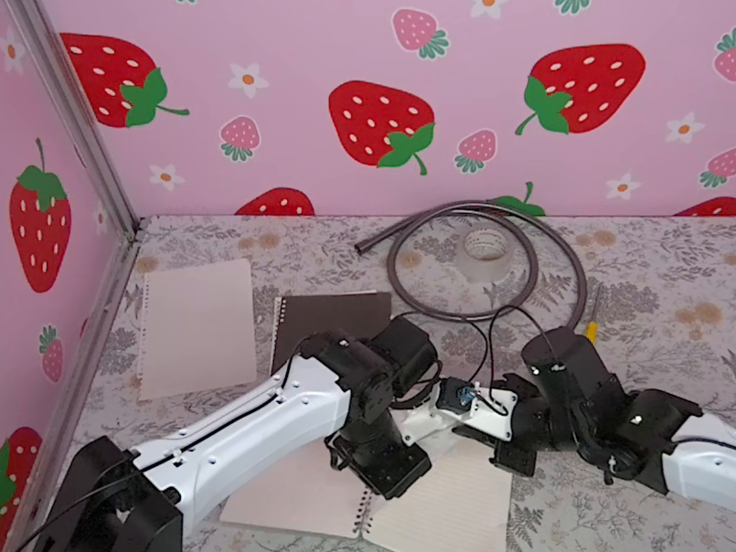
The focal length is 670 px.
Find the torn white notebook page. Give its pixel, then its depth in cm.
(197, 323), 109.6 cm
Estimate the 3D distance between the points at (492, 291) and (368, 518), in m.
0.46
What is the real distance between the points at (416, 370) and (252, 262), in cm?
57.6
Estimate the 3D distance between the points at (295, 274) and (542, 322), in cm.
43.1
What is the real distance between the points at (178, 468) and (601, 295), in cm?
82.7
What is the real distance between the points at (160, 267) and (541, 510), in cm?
75.3
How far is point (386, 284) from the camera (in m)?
1.15
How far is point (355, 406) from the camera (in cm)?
59.9
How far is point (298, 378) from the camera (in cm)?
56.8
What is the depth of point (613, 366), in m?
1.06
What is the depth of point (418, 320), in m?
1.10
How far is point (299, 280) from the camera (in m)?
1.16
